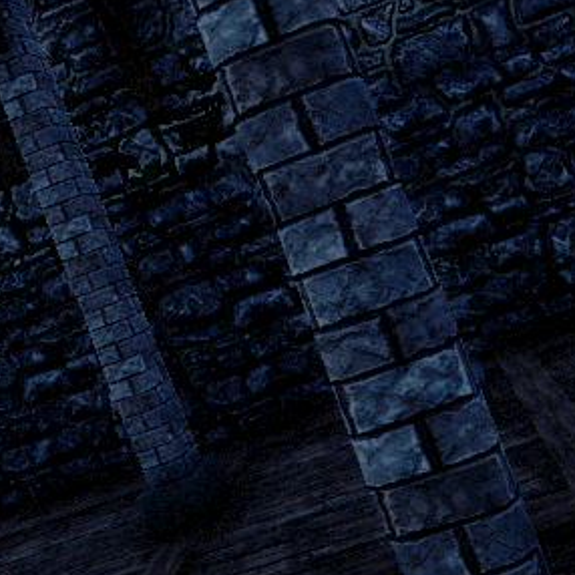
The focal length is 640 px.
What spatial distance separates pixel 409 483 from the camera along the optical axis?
5.75 ft

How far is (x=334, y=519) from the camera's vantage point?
4.51 metres

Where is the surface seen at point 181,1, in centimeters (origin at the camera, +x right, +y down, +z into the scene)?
(-123, -342, 754)

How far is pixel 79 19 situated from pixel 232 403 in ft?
16.2

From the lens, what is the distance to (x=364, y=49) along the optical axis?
280 inches

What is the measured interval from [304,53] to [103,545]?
536 cm

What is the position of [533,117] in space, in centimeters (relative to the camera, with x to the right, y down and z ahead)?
(264, -182, 651)

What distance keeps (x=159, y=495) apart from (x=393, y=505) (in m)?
4.08

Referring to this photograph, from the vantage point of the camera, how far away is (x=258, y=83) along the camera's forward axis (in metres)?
1.69

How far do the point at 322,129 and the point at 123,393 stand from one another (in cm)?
426

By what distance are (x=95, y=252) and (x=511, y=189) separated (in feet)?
13.9

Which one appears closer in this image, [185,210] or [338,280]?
[338,280]

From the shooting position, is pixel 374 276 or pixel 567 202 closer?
pixel 374 276

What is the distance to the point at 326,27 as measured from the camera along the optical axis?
1.65 metres

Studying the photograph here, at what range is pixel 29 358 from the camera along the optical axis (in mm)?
8403

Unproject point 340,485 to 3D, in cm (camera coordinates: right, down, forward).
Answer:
(43, 149, 504)

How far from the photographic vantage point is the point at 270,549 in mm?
4479

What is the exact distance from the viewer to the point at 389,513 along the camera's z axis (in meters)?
1.79

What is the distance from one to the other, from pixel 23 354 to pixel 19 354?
55mm

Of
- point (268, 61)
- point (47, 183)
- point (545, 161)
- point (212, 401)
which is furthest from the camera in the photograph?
point (212, 401)

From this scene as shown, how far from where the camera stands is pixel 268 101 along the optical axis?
1693 millimetres

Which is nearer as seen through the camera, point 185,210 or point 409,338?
point 409,338

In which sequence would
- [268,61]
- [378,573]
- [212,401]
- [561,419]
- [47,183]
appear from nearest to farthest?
[268,61], [378,573], [561,419], [47,183], [212,401]
